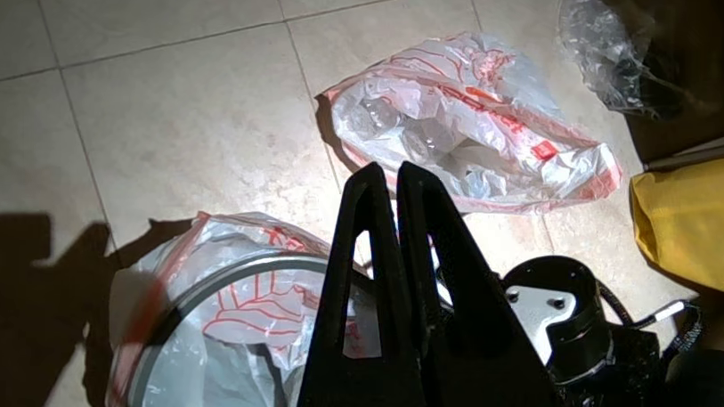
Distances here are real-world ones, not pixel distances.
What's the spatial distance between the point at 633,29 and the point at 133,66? About 30.1 inches, straight-line.
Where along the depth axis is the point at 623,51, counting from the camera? Roughly 36.7 inches from the viewpoint.
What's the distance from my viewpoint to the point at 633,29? Close to 36.9 inches.
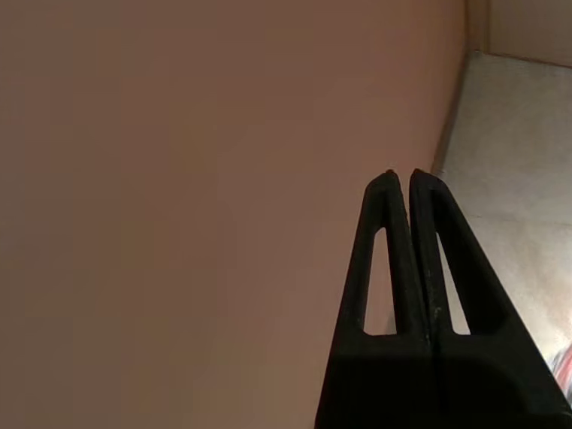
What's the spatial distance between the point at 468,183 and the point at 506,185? About 3.0 inches, straight-line.
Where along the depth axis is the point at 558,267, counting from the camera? Roughly 31.5 inches from the viewpoint.
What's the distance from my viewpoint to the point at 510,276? Close to 32.4 inches.
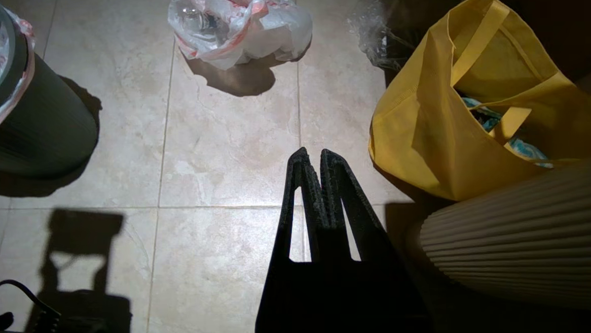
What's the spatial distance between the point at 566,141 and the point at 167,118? About 29.9 inches, straight-line.
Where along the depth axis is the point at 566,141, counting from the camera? Roughly 20.1 inches from the viewpoint.
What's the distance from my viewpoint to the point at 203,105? Close to 30.1 inches.
